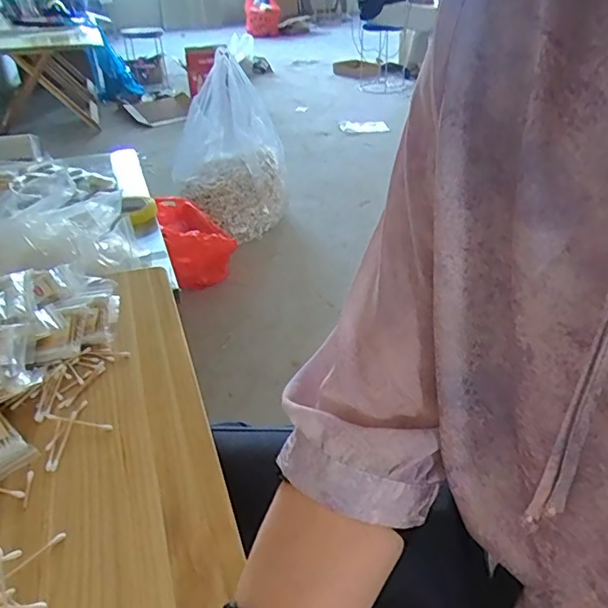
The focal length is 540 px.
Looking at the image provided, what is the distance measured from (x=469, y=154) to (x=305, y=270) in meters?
1.472

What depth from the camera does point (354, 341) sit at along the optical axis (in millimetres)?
315

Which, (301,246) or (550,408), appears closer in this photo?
(550,408)

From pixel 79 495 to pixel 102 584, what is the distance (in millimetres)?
94

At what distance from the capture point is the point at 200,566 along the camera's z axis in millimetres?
439

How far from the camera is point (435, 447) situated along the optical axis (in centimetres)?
29.9

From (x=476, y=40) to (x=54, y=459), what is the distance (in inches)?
19.86

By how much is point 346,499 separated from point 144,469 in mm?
287

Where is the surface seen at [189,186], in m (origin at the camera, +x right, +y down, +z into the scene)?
(-0.386, -0.397, 1.813)

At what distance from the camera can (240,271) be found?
1.670 metres

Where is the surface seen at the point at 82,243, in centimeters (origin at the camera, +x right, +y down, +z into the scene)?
(-35.5, -9.7, 86.4)

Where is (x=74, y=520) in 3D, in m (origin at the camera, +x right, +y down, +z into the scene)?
(-0.200, 0.189, 0.470)

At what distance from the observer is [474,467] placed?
0.290m

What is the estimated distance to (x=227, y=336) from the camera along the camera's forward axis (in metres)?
1.437

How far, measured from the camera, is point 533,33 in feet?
0.677

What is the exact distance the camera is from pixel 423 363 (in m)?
0.290

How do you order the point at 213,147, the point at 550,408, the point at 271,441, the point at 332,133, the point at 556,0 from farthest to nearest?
the point at 332,133 > the point at 213,147 > the point at 271,441 > the point at 550,408 > the point at 556,0

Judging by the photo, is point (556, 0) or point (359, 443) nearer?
point (556, 0)

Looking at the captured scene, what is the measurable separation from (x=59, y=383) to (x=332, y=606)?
437mm

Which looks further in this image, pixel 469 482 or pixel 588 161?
pixel 469 482

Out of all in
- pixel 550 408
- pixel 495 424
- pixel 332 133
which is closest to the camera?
pixel 550 408

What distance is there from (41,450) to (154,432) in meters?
0.107

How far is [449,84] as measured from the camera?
0.752ft
